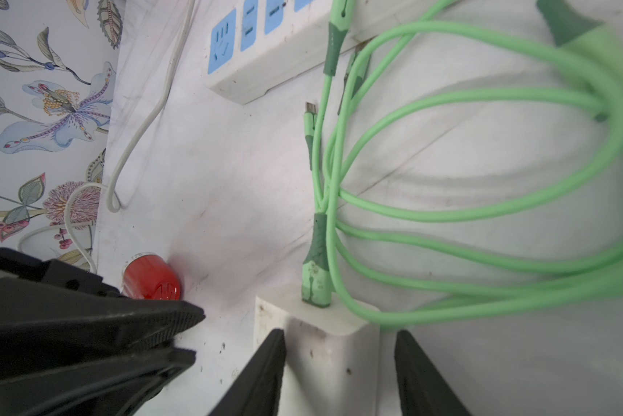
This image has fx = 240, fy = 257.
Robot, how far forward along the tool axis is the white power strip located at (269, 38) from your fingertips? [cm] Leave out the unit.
10.0
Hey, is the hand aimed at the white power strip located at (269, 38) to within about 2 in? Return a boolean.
False
